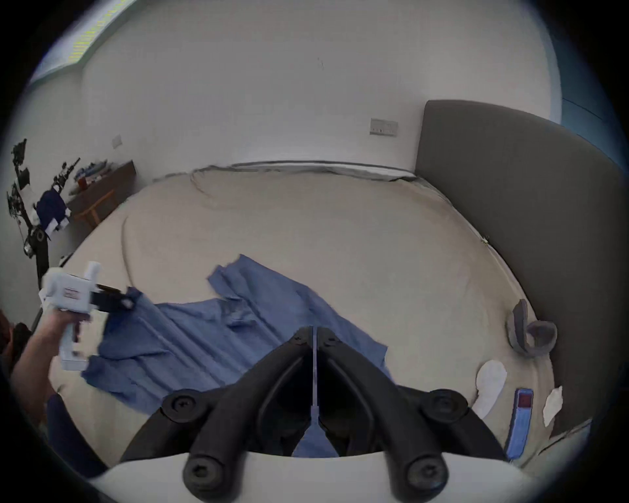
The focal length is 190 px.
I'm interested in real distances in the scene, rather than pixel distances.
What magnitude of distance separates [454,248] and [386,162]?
0.850m

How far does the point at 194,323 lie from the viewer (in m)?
0.289

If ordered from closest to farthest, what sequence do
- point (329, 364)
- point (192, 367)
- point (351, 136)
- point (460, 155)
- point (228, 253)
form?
point (329, 364)
point (192, 367)
point (228, 253)
point (460, 155)
point (351, 136)

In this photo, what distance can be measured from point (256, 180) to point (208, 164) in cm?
61.0

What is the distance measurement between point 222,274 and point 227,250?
0.084 metres

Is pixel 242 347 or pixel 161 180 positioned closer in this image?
pixel 242 347

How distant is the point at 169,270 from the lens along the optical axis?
0.390 meters

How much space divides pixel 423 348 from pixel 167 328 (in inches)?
18.67

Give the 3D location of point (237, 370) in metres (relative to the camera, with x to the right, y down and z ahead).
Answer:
(-0.122, 0.186, 0.239)

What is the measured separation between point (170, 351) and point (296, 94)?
1251mm

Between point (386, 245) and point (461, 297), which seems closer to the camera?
point (461, 297)

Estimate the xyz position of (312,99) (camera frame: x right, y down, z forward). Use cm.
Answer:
(-1.0, -88.3, 84.7)

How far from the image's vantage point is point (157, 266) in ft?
1.307

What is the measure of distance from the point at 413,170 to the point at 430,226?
767 mm

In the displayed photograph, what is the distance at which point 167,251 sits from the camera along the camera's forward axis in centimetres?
44.7

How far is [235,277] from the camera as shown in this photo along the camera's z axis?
0.384 m

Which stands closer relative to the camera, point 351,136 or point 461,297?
point 461,297

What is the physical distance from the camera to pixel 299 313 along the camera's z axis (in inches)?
12.73

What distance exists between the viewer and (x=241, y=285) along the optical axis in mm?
368

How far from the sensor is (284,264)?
420 millimetres

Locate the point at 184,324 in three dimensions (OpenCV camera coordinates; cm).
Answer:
(-24.9, 13.8, 28.3)

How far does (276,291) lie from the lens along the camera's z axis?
0.357 meters

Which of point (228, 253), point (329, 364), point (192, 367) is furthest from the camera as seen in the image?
point (228, 253)
